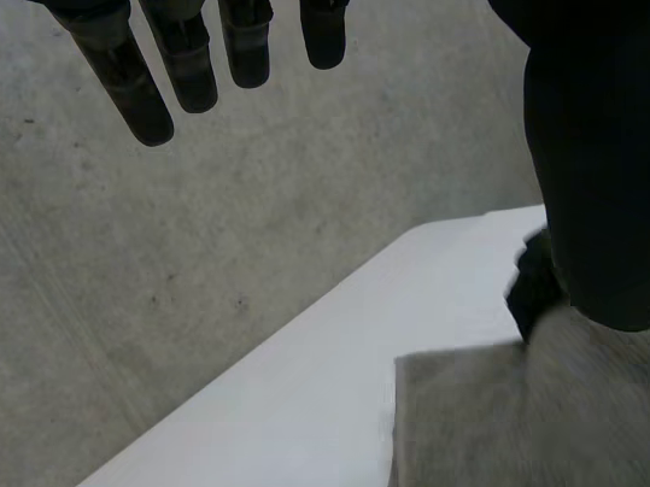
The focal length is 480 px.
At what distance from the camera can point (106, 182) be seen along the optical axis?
0.683 metres

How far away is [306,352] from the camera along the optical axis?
2.243 feet

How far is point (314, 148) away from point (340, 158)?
6.4 cm

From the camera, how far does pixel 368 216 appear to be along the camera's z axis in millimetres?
972

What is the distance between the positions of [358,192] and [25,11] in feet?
1.958

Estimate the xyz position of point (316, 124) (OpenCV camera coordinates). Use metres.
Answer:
(-0.015, -0.224, 0.897)

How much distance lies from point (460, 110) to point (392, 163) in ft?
0.920

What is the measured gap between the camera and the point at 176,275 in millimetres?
738

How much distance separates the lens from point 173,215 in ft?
2.415

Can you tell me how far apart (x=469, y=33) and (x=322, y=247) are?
706 mm

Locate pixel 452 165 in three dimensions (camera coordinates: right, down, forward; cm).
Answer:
(30.8, -18.7, 113.3)

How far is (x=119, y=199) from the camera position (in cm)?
69.3

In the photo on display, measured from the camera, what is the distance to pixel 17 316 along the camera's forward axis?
614 mm

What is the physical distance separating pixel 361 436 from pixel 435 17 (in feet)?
3.258

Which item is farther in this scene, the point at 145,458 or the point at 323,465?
the point at 145,458

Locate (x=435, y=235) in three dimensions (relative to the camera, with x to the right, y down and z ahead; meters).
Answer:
(0.220, -0.016, 0.934)

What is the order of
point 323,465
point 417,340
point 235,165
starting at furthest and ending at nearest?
point 235,165
point 417,340
point 323,465

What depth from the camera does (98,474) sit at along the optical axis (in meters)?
0.609

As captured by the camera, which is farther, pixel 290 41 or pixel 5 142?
pixel 290 41

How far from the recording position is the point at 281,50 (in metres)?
0.851

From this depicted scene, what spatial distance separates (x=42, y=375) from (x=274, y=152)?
1.599ft

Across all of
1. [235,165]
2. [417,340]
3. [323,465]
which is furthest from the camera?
[235,165]

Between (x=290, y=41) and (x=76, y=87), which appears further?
(x=290, y=41)
